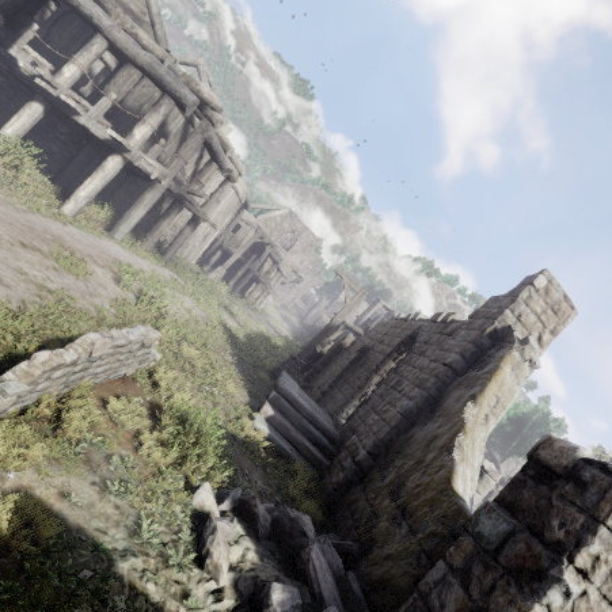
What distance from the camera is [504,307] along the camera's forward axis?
9.11 metres

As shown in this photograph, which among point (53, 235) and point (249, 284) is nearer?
point (53, 235)

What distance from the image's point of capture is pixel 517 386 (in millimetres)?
7804

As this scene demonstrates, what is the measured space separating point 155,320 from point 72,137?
8.77 m

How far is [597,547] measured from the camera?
330 cm

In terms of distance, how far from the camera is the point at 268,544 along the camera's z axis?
5648 mm

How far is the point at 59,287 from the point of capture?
7.57 metres

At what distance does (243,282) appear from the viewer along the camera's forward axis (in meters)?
35.9

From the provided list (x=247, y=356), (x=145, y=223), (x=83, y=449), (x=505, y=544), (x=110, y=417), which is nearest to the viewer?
(x=505, y=544)

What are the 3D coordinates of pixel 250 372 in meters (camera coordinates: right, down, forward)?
(-1.65, 2.11, 13.64)

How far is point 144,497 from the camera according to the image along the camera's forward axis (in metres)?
5.15

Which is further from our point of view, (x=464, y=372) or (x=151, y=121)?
(x=151, y=121)

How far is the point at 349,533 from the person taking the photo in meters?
7.44

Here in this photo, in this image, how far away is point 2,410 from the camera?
4.62 meters

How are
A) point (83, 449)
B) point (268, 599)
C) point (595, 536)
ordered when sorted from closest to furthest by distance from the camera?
point (595, 536) < point (268, 599) < point (83, 449)

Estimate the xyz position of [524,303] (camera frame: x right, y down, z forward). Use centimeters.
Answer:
(477, -4, 896)

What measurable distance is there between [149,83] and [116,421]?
13.0m

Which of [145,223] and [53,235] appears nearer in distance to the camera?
[53,235]

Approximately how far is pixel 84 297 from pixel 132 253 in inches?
247

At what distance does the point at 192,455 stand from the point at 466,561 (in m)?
3.80

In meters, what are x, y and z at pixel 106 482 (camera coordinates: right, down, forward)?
(-2.18, 1.98, 5.00)

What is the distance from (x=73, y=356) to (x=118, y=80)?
1325 cm

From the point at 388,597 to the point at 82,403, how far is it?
4515 millimetres
